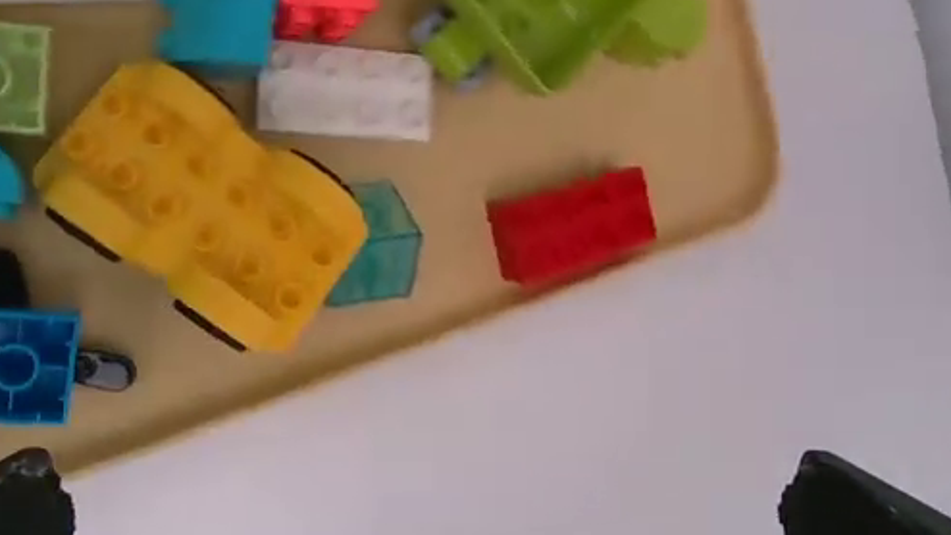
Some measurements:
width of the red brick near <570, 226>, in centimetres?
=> About 3.6 centimetres, judging by the image.
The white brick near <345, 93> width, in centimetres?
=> My estimate is 3.2 centimetres.
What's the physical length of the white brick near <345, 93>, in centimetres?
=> Roughly 6.3 centimetres at its longest.
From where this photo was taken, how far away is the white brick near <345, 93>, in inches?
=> Looks like 10.5 inches.
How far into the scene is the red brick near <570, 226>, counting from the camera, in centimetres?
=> Around 29.1 centimetres.
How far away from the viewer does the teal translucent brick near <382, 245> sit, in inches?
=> Somewhere near 10.2 inches.
